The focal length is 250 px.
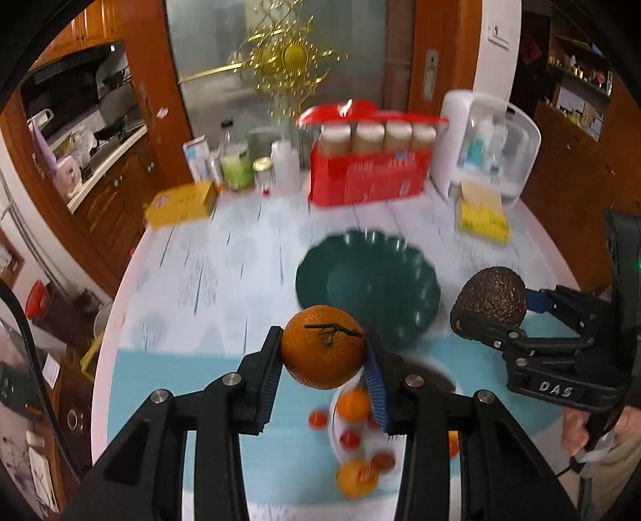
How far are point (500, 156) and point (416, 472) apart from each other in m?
0.69

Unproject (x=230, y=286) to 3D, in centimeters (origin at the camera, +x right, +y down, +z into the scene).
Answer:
(-16.1, 2.6, 42.6)

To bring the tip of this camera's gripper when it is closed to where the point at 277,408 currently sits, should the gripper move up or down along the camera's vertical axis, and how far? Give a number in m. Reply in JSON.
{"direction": "down", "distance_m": 0.154}

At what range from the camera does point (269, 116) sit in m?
0.56

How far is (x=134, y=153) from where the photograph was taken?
1.20 m

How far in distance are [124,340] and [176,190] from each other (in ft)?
1.34

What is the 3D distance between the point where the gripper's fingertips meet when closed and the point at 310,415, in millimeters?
208

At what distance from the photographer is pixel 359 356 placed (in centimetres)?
10.4

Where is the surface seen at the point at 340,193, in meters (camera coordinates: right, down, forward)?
(0.045, -0.167, 0.510)

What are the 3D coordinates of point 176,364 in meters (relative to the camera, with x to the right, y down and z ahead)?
(-0.234, 0.152, 0.335)

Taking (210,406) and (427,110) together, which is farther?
(427,110)

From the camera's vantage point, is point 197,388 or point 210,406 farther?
point 197,388

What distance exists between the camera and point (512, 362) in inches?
4.10

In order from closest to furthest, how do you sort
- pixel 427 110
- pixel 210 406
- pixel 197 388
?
pixel 210 406, pixel 197 388, pixel 427 110

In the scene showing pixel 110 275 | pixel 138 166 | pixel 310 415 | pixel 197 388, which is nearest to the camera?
pixel 310 415

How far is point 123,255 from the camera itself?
3.830ft

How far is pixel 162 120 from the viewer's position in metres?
0.47

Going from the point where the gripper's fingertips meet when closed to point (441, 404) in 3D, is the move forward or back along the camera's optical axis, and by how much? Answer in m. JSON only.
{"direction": "back", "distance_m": 0.068}

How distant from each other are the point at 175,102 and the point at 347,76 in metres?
0.45

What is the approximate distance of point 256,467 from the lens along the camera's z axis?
0.809ft

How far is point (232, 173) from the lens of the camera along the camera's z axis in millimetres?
544

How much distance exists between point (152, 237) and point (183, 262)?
16.6 centimetres

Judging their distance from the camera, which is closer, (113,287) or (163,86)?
(163,86)

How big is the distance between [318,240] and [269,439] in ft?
1.20

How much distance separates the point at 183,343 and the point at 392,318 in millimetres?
348

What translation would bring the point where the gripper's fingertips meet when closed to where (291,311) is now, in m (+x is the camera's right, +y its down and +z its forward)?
(-0.045, 0.029, 0.263)

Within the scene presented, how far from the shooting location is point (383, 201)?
1.838 ft
